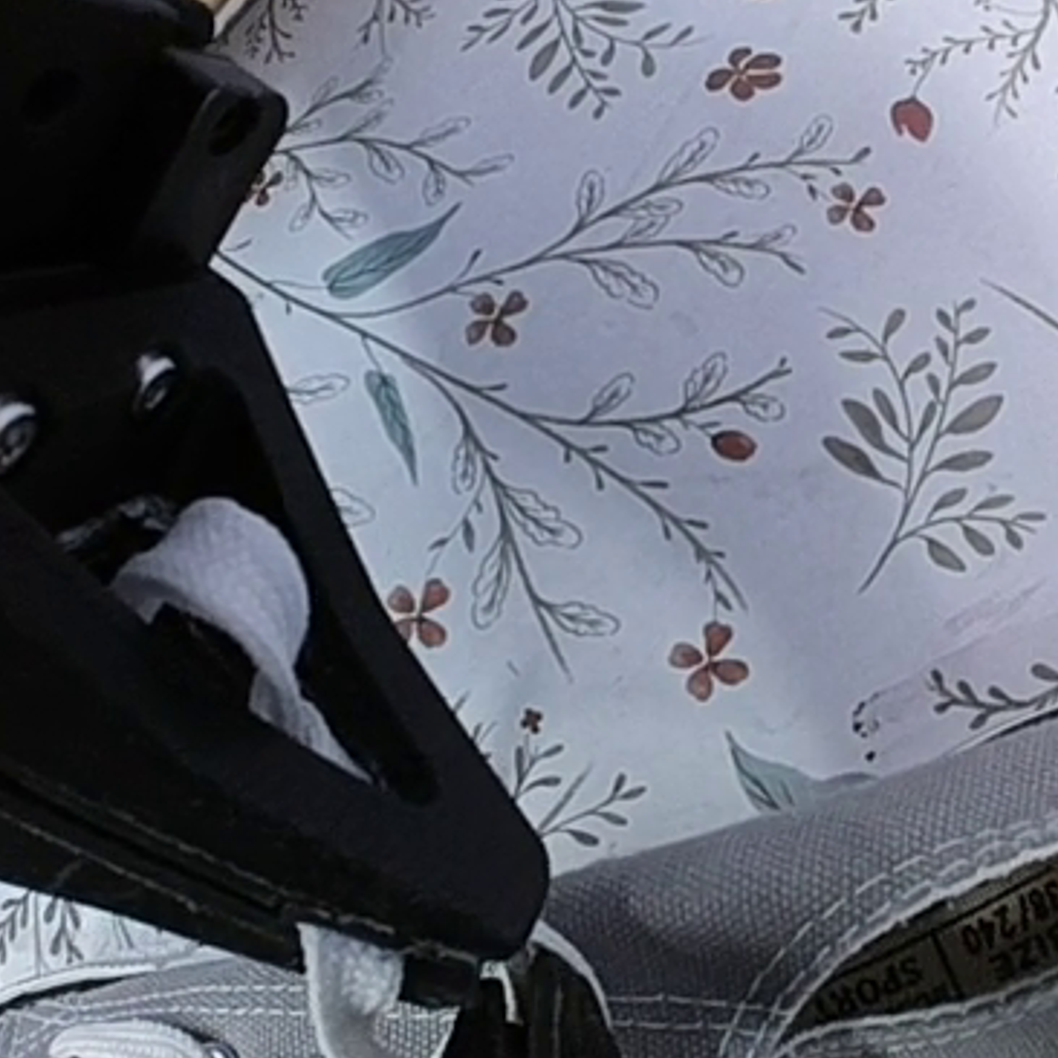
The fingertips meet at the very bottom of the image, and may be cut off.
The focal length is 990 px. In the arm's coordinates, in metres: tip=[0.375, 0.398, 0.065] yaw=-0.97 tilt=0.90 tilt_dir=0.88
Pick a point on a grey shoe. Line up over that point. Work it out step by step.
Grey shoe: pixel (972, 981)
Going straight down, the gripper lands at: (652, 976)
Offset right in the picture: about 0.049 m
Offset up in the picture: about -0.003 m
Picture right, in the arm's axes = (cos(yaw), sin(yaw)) = (cos(-0.97), sin(-0.97)) = (0.565, -0.825)
Picture up, in the arm's axes = (-sin(yaw), cos(yaw)) = (0.825, 0.565)
Move = offset right * picture right + offset up * picture up = 0.049 * (0.565, -0.825) + (-0.003) * (0.825, 0.565) = (0.025, -0.042) m
New position = tip + move = (0.375, 0.398) + (0.025, -0.042) = (0.400, 0.356) m
Distance to move = sqrt(0.025^2 + (-0.042)^2) = 0.049 m
Lined up already (within 0.02 m)? 0.049 >= 0.02, so no
